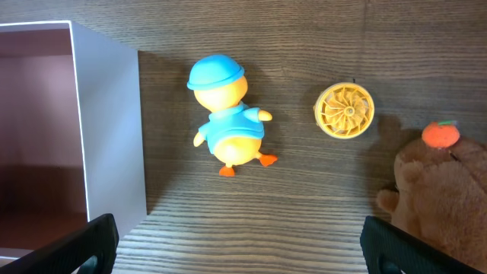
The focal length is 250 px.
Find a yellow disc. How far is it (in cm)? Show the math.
Pixel: (345, 110)
Edge pixels: (313, 110), (374, 110)
Apparent size = 374 - 313 = 61 px
True size ~ 5.4 cm
Depth = focal length * true size / apparent size = 250 * 5.4 / 61 = 22.1 cm
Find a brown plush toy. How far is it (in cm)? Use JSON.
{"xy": [437, 206], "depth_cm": 18.4}
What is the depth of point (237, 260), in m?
0.279
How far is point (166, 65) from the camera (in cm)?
26.5
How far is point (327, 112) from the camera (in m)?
0.228
